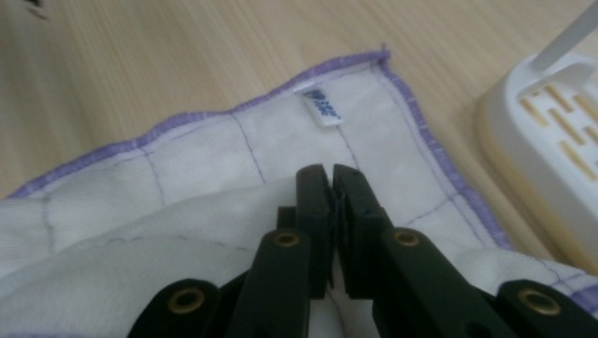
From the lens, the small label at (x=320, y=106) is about 150 millimeters away.
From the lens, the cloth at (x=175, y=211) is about 109 millimeters away.
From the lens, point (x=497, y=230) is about 137 millimeters away.
